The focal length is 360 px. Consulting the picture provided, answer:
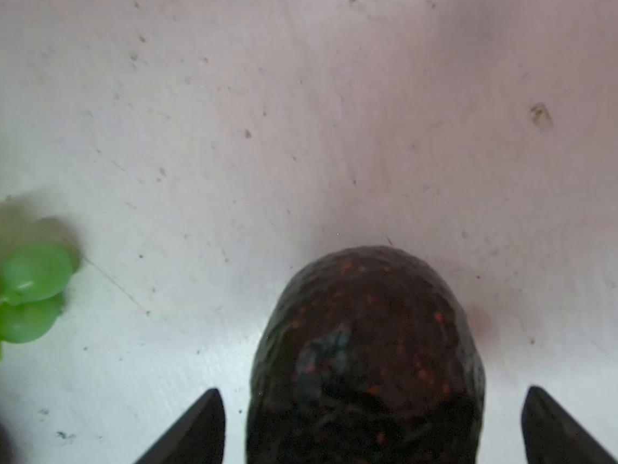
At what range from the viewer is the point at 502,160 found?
3.94 inches

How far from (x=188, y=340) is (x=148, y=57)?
0.300 feet

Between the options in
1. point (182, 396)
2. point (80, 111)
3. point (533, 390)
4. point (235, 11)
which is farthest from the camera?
point (182, 396)

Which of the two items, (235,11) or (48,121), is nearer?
(235,11)

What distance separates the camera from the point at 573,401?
114 millimetres

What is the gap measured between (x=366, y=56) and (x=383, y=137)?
0.023 meters

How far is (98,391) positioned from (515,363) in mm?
156

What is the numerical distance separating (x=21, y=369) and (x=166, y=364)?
0.063 metres

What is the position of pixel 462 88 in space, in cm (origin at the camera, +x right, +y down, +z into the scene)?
(4.5, -3.9, 9.8)

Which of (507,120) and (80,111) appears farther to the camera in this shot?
(80,111)

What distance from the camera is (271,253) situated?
12.7cm

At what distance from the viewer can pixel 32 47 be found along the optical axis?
12.9 centimetres

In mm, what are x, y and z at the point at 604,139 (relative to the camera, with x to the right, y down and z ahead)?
(85, -25, 91)

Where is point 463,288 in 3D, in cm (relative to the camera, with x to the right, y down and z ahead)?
(5.1, 1.7, 11.4)

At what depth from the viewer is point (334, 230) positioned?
0.120 m

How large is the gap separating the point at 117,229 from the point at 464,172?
11.8 cm

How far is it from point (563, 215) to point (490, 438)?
79 mm

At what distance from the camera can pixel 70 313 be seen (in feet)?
0.506

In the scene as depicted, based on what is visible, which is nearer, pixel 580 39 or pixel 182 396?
pixel 580 39

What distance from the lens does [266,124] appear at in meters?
0.116

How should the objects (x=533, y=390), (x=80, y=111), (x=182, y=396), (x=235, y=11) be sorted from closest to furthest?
(x=533, y=390), (x=235, y=11), (x=80, y=111), (x=182, y=396)

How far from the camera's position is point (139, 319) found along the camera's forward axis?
0.147 m

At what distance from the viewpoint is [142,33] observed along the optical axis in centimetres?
11.8
